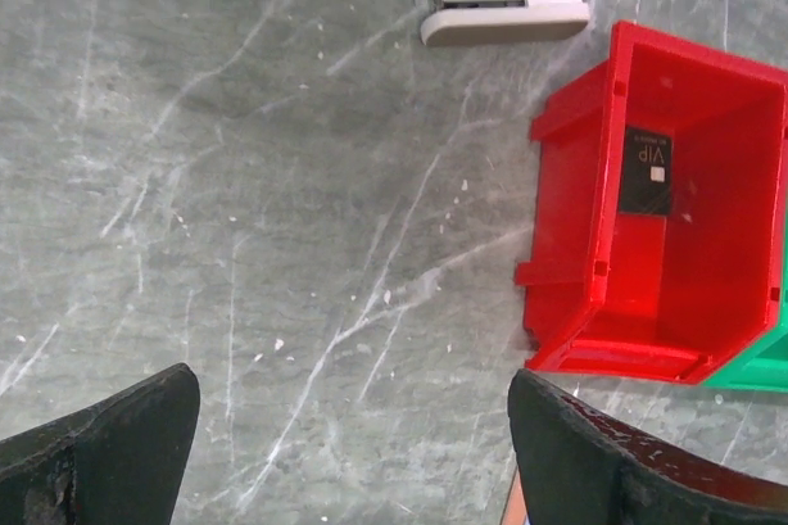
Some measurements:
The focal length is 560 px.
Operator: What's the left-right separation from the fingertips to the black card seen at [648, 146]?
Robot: right by 185 millimeters
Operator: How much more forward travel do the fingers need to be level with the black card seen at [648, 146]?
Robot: approx. 233 millimeters
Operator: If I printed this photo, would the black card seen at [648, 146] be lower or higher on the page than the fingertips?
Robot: higher
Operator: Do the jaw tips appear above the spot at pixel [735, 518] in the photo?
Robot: yes
